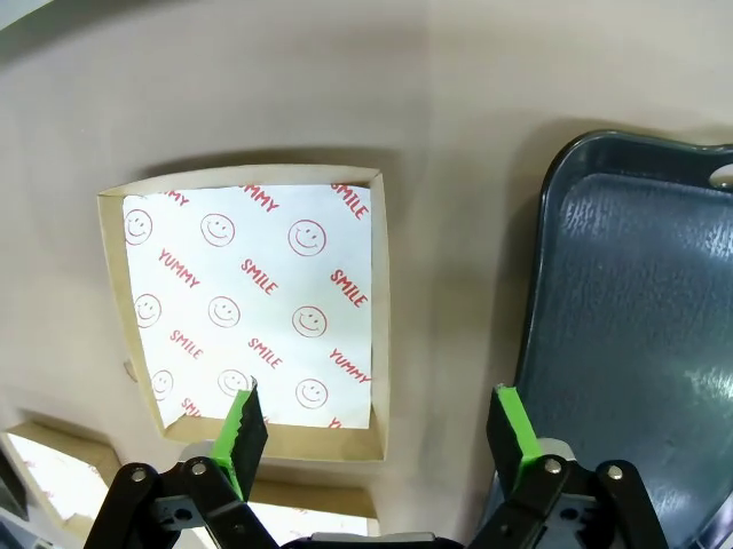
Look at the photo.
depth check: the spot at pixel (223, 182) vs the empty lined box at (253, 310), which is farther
empty lined box at (253, 310)
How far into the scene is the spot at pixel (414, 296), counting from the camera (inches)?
7.8
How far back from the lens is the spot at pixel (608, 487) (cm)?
7.9
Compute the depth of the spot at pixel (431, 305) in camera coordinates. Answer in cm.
19.8
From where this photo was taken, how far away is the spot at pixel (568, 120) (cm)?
16.2
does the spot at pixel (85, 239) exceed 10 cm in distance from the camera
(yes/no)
Yes.
